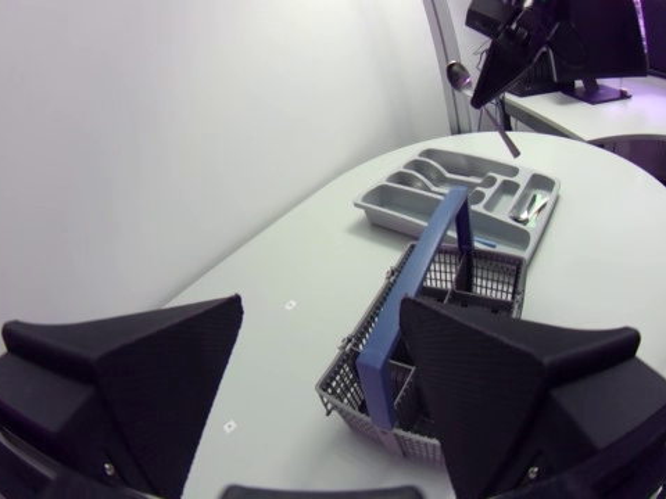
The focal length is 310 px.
- Which lies at the greater depth: the basket at (368,368) or the spot at pixel (489,388)?
- The basket at (368,368)
- Please report the distance between the lens and the spot at pixel (358,158).
- 952 millimetres
- Please tell me the depth of the spot at pixel (290,397) as seen from the camera.
- 392 millimetres
- Find out if the spot at pixel (577,244) is farther than 300 millimetres from the camera
Answer yes or no.
- Yes
- What's the as-the-crow-flies distance from the spot at pixel (88,129) to the basket at (368,368)?
- 622 millimetres
- Need depth of the spot at pixel (157,270) from the camera.
- 618 millimetres
- How far away from the viewer does the spot at pixel (88,129) sit?
- 431 millimetres
